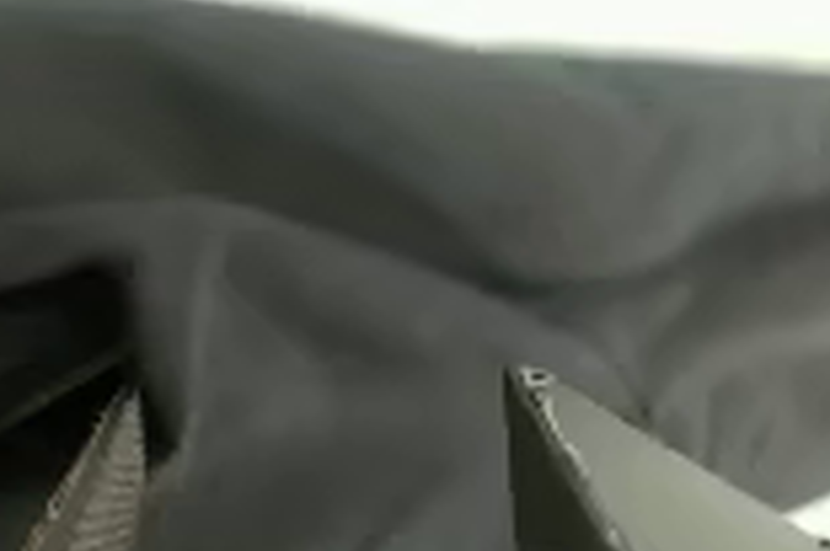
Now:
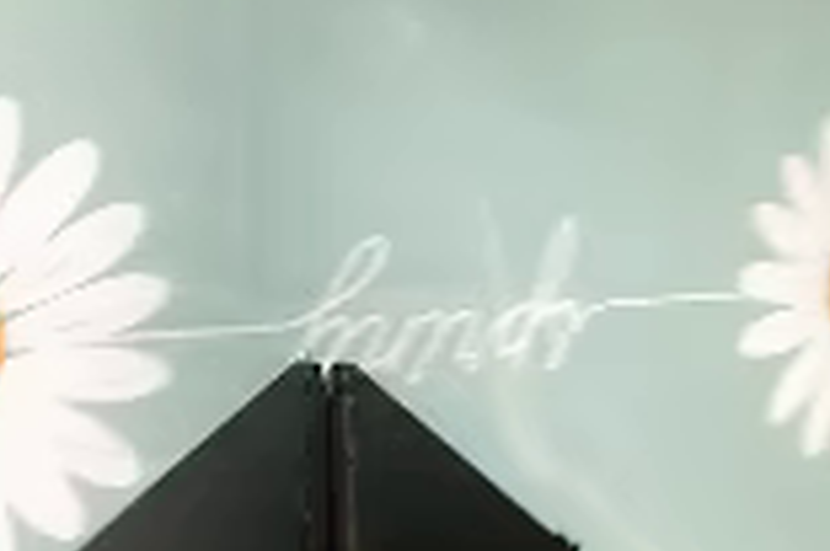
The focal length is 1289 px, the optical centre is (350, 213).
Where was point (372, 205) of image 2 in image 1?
out of view
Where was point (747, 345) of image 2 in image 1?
out of view
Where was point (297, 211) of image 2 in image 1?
out of view
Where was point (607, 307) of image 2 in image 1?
out of view
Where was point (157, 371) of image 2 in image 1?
out of view
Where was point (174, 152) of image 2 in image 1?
out of view
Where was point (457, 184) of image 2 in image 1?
out of view
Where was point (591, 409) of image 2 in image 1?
out of view
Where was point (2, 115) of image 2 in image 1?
out of view
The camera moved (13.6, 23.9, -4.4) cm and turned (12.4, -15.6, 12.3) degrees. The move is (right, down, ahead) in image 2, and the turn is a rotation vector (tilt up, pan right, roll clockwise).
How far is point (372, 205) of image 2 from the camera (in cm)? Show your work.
Match in image 1: out of view, so can't triangulate
Estimated depth ≈ 34.5 cm
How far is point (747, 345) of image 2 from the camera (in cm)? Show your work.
Match in image 1: out of view, so can't triangulate
Estimated depth ≈ 41.8 cm
